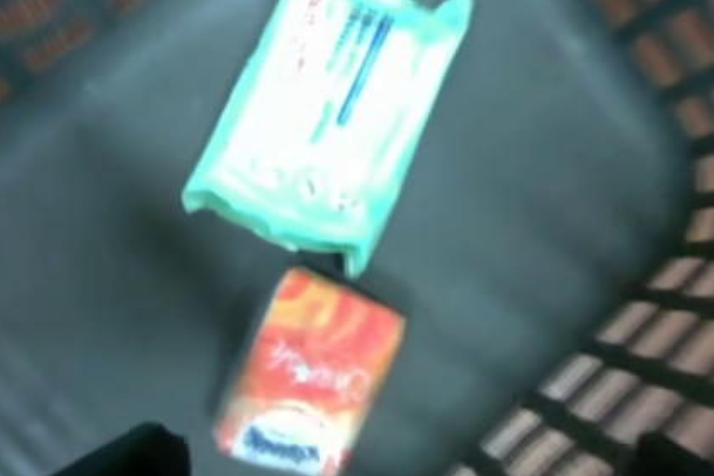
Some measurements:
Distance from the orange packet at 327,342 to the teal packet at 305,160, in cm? 8 cm
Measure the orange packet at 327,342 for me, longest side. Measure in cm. 8 cm
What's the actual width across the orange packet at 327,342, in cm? 6 cm
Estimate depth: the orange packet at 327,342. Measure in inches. 10 in
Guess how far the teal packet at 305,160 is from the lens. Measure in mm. 234 mm
